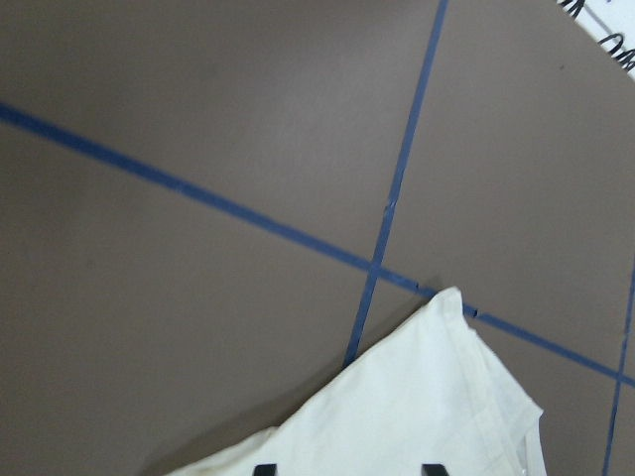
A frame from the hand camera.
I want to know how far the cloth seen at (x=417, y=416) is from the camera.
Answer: 38.7 centimetres.
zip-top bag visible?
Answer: No.
